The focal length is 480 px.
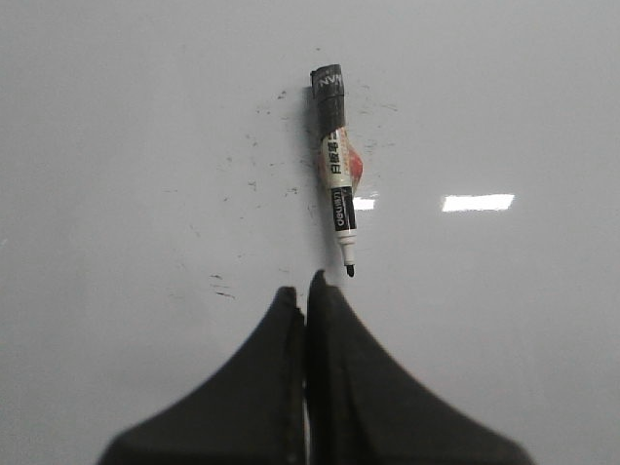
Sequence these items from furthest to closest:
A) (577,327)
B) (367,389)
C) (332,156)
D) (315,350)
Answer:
1. (577,327)
2. (332,156)
3. (315,350)
4. (367,389)

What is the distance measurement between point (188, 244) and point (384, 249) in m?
0.140

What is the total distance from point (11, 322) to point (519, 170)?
375 mm

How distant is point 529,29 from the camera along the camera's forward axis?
0.336 metres

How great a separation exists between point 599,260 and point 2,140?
1.417 feet

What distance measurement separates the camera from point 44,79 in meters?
0.350

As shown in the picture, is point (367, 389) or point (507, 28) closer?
point (367, 389)

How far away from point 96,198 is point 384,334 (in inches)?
8.94

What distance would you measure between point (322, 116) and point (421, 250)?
0.116 meters

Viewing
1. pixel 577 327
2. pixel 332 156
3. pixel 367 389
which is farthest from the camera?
pixel 577 327

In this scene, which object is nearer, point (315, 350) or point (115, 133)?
point (315, 350)

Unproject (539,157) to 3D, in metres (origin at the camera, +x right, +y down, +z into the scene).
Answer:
(0.161, -0.053, 0.335)

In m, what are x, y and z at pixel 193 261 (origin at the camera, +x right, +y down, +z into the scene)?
(-0.083, 0.021, 0.343)

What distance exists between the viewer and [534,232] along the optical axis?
334 millimetres

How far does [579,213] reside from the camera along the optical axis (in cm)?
33.3

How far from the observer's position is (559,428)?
332 millimetres

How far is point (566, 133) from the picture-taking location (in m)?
0.334

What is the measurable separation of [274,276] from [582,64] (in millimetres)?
263

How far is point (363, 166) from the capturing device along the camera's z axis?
34.0 cm

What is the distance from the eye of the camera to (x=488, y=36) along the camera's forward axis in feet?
1.107

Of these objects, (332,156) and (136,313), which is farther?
(136,313)

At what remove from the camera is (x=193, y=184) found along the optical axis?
0.344m

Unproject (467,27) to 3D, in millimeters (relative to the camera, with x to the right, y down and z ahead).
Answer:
(113, -147, 338)
